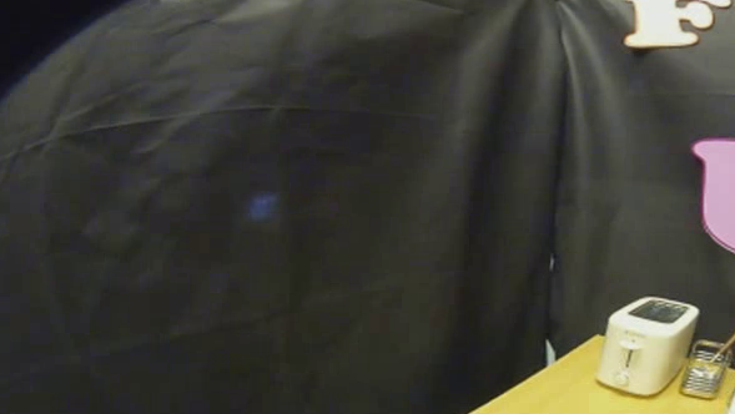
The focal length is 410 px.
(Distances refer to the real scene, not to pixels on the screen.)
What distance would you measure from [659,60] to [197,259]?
2.963 feet

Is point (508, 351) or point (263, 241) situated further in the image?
point (508, 351)

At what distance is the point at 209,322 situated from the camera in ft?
1.718

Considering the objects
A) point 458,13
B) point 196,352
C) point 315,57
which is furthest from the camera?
point 458,13

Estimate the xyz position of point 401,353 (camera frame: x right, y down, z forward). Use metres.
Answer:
(0.051, 0.290, 0.657)

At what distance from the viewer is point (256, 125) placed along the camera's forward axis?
1.847 feet

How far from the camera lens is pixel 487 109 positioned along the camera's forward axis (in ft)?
2.399

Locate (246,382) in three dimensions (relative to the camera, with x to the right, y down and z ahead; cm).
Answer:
(-20.3, 27.6, 53.7)

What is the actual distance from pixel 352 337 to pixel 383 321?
63 millimetres

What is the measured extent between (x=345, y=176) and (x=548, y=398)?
518mm

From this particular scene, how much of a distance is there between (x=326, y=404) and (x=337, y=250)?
0.952 ft

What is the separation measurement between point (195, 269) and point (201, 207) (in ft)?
0.309

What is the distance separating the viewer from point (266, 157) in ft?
1.876

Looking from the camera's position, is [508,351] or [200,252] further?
[508,351]

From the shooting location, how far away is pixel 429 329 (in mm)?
684

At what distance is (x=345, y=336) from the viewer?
615 mm

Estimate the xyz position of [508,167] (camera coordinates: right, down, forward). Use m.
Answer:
(0.277, -0.098, 0.774)

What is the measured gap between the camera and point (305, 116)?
0.596 metres

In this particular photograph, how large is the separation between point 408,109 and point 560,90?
1.225ft

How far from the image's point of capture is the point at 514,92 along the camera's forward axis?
0.775 meters

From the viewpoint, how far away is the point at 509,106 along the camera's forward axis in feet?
2.538

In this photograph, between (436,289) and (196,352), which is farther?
(436,289)

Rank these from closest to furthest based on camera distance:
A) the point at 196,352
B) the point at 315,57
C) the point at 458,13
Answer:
the point at 196,352 → the point at 315,57 → the point at 458,13
